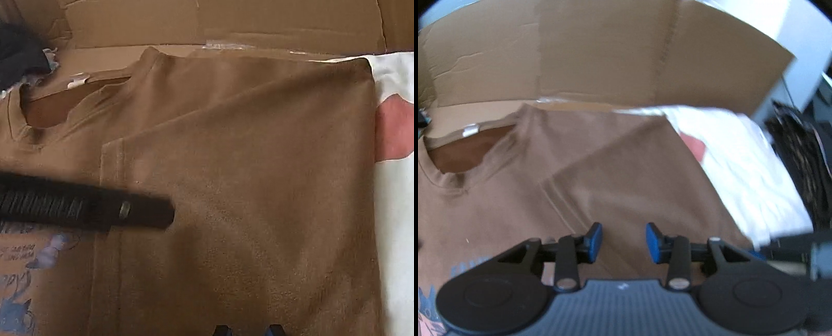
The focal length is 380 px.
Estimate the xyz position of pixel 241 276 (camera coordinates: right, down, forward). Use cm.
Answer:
(1.6, 5.2, 18.0)

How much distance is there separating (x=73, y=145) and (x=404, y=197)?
0.858ft

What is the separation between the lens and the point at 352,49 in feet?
1.12

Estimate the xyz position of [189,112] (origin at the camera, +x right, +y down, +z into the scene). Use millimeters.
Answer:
(-14, -44, 296)

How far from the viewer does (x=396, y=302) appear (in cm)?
15.3

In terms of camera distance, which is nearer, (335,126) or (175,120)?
(335,126)

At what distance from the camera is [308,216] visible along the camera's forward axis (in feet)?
0.63

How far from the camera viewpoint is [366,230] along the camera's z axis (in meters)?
0.18

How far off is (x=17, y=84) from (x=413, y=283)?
2.007ft

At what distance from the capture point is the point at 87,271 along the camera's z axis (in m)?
0.21

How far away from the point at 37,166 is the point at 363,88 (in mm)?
275

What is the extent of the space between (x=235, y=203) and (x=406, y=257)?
98 mm

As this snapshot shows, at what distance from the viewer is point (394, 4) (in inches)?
11.01

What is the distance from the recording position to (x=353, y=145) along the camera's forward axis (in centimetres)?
21.6

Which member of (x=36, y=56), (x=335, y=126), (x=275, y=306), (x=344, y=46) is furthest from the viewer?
(x=36, y=56)

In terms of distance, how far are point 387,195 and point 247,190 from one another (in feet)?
0.26

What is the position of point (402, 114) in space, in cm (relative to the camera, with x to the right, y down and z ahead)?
(13.1, -4.1, 23.7)

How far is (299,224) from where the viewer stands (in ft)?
0.62

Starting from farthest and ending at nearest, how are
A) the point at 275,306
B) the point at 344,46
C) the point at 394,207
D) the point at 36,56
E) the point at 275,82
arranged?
1. the point at 36,56
2. the point at 344,46
3. the point at 275,82
4. the point at 394,207
5. the point at 275,306

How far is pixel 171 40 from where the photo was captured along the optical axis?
1.643 ft

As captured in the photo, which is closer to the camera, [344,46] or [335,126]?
[335,126]

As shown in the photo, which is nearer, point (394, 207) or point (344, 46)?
point (394, 207)

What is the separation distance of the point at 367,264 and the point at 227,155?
0.374 ft
